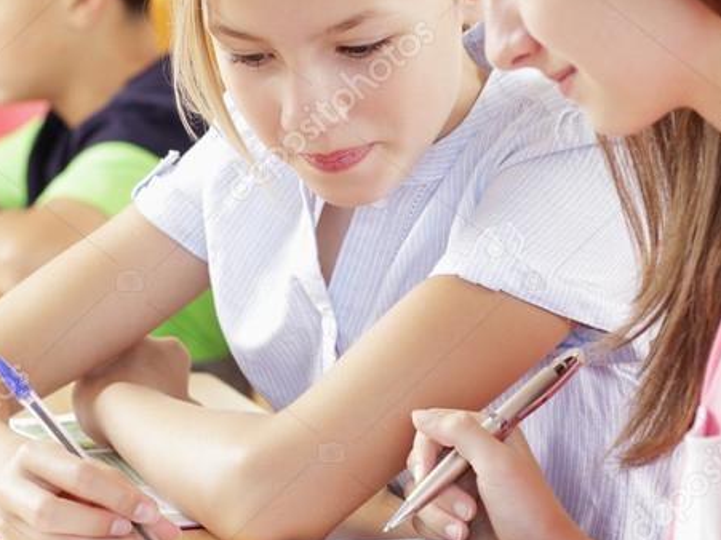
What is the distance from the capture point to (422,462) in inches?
49.7

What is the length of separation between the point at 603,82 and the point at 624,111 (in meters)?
0.02

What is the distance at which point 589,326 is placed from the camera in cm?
139

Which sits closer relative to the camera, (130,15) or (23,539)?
(23,539)

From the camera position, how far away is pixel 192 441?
4.47 ft

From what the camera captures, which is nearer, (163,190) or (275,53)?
(275,53)

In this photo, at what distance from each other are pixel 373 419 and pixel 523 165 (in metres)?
0.22

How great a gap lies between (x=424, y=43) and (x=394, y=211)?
0.52 feet

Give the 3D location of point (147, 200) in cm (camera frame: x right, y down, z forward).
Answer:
(-17, -6, 165)

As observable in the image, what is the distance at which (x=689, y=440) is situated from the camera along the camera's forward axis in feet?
3.46

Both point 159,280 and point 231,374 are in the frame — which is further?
point 231,374

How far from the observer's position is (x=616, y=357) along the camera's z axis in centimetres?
142

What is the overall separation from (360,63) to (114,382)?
33cm

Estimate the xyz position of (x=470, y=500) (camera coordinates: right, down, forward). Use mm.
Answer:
(66, 139, 1244)

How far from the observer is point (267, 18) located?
53.0 inches

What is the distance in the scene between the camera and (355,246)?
1534 mm

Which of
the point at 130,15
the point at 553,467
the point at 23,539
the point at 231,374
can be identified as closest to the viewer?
the point at 23,539

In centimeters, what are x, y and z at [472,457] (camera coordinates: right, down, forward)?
(7, 11, 123)

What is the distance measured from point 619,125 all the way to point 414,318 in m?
0.29

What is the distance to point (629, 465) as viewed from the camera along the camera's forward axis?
51.7 inches

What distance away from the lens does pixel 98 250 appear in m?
1.61

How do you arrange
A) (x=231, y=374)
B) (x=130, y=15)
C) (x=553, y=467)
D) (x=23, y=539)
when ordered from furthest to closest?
(x=130, y=15)
(x=231, y=374)
(x=553, y=467)
(x=23, y=539)

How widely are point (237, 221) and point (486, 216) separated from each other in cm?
26
